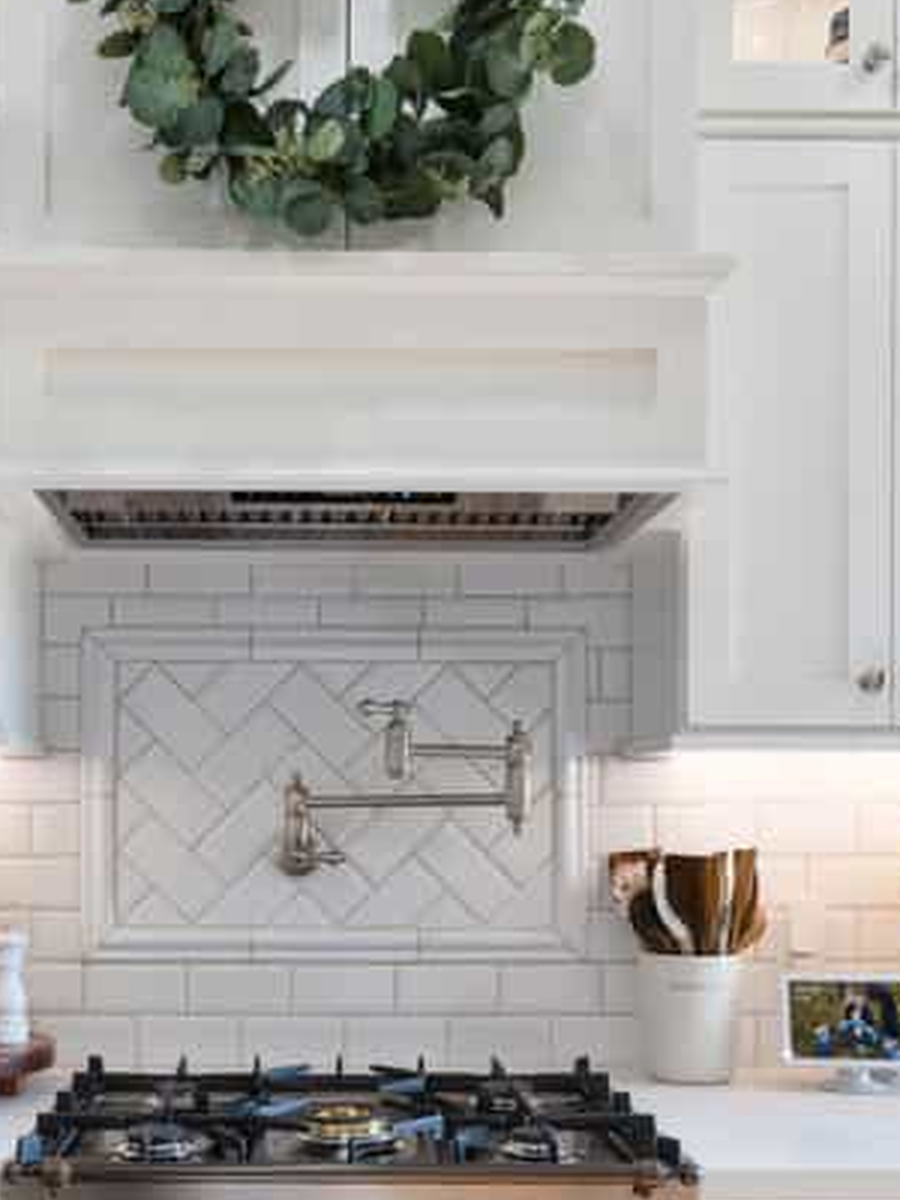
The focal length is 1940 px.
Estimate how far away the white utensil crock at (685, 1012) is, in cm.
296.9
